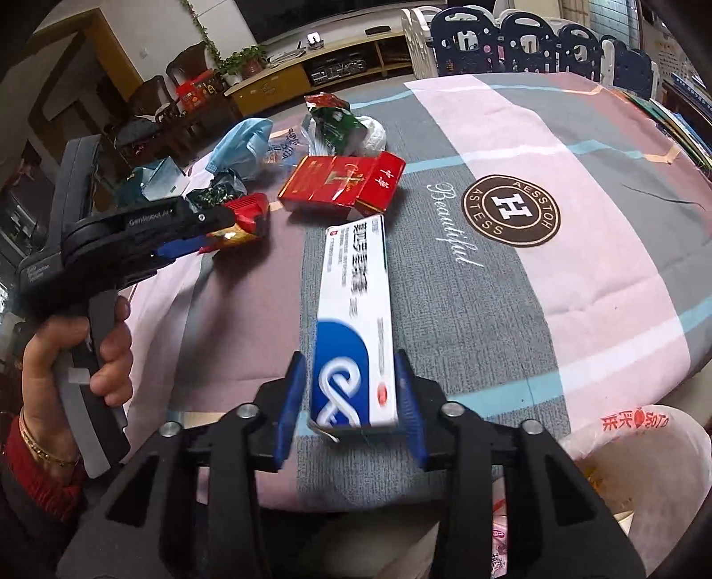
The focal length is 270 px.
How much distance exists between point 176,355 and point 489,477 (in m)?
0.24

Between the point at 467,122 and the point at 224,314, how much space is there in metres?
0.33

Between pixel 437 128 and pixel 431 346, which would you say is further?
pixel 437 128

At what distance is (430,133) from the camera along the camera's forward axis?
0.854 feet

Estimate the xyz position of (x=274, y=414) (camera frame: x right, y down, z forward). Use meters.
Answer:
(-0.024, 0.039, 0.077)

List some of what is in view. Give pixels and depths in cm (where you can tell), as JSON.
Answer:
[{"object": "wrapper", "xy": [240, 222], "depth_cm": 20.9}, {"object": "white plastic bag", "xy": [636, 467]}]

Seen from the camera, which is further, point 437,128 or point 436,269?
point 437,128

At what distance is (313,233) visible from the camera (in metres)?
0.22

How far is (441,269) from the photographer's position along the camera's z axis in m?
0.17

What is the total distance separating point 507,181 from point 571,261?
0.09 m

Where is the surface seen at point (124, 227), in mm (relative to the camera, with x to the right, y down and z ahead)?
(-124, -34, 108)

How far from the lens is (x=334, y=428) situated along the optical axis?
10.4cm

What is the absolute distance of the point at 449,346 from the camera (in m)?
0.15

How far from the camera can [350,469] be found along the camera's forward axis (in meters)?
0.12

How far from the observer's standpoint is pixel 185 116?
5.412 ft

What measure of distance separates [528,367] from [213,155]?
0.34 m

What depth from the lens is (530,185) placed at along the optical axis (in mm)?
185
